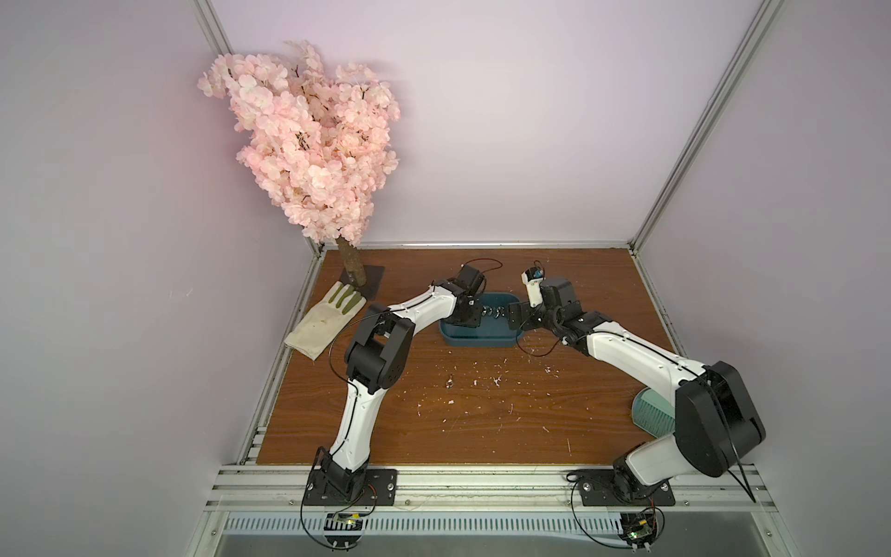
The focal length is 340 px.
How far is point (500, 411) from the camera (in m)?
0.856
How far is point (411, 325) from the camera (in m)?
0.575
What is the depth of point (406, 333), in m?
0.561
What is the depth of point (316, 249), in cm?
125.4
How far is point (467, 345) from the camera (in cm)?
97.9
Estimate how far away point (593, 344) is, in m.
0.603
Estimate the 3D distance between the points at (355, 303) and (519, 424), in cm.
60.4
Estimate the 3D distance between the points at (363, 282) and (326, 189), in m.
0.510
